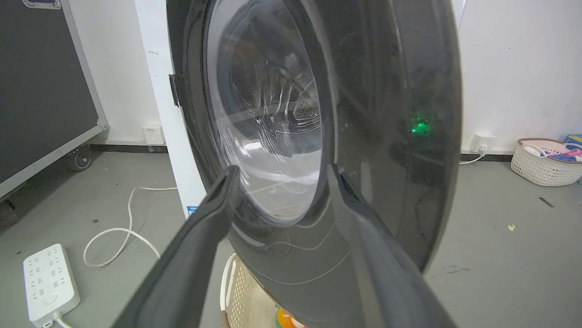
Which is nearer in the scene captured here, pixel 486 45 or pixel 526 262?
pixel 526 262

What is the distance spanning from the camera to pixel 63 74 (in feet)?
2.77

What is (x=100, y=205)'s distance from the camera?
82.2 cm

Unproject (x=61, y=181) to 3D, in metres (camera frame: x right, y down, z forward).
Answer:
(-1.014, 0.100, 0.943)

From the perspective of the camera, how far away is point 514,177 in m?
1.04

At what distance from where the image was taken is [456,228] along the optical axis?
0.77 meters

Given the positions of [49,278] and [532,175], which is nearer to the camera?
[49,278]

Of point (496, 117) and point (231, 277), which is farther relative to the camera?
point (496, 117)

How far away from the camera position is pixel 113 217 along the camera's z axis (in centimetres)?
77.0

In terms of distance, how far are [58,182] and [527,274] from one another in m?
1.76

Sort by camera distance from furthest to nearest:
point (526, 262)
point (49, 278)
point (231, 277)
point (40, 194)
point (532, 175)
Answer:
point (532, 175) → point (40, 194) → point (526, 262) → point (49, 278) → point (231, 277)

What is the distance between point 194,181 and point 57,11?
3.005 ft

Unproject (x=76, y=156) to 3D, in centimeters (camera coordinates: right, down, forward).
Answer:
(-97.6, -1.3, 98.3)

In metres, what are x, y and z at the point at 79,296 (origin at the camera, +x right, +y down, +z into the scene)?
(-0.526, 0.346, 0.526)

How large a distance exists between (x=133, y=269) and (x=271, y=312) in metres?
0.40

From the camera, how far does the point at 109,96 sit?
1023mm

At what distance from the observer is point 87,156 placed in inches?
41.08

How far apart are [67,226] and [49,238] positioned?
0.192ft

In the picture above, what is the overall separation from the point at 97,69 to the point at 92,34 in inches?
5.83

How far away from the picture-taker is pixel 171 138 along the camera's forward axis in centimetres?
51.3

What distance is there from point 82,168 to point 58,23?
614 mm

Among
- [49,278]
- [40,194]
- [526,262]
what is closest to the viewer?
[49,278]

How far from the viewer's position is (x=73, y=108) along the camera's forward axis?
0.91 metres
